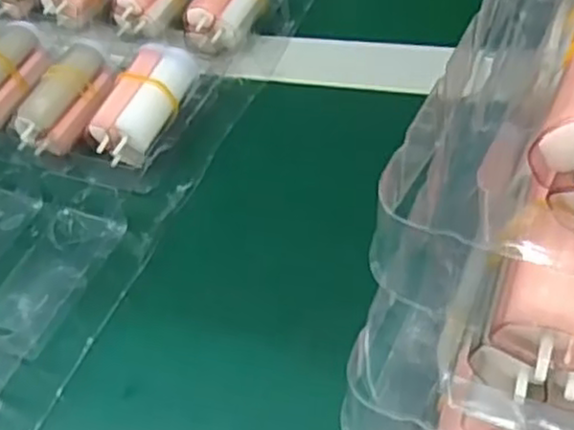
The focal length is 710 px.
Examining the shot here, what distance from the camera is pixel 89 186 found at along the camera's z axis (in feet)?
1.140

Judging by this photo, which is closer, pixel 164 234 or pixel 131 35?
pixel 164 234

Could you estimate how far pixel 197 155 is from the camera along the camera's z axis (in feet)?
1.157

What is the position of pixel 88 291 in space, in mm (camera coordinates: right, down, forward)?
(-88, 34, 307)

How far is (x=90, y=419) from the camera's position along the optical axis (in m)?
0.269

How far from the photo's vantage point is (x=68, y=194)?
341mm

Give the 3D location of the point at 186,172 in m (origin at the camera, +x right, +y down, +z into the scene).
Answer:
(-0.050, -0.021, 0.345)

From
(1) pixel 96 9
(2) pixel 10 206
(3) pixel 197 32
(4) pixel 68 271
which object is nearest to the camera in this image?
(4) pixel 68 271

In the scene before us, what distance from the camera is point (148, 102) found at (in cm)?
34.5

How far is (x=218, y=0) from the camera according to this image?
0.390 m

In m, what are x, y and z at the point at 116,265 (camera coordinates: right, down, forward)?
(-0.077, 0.023, 0.314)

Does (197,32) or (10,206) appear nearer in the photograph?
(10,206)

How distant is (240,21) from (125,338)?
0.631ft

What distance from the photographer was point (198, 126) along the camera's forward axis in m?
0.367

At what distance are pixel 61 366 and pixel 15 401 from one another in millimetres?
22

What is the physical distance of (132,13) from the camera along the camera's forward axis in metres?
0.410

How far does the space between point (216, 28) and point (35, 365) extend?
20.5 cm

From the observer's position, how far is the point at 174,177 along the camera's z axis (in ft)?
1.126

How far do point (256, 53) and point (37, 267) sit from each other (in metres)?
0.172

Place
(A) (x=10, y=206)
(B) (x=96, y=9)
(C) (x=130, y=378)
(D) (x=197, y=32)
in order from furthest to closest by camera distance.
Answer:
1. (B) (x=96, y=9)
2. (D) (x=197, y=32)
3. (A) (x=10, y=206)
4. (C) (x=130, y=378)

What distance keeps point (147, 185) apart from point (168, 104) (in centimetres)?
4.3

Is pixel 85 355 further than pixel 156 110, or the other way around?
pixel 156 110

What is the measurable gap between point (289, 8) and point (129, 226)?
17.4 cm
